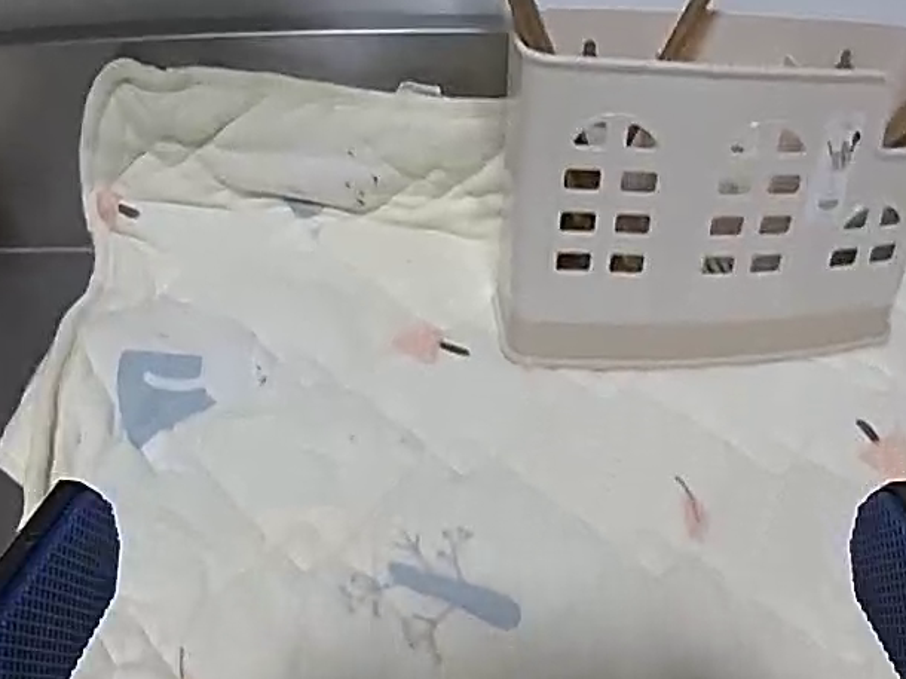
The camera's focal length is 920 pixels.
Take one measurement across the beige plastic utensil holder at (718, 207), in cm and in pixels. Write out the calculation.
Actual size ≈ 15.3 cm
Opposite edges: (714, 361), (730, 15)
Size in pixels = √((730 − 714)² + (361 − 15)²) = 346 px
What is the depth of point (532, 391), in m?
0.38
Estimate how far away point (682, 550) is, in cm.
30.8
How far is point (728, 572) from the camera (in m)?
0.30
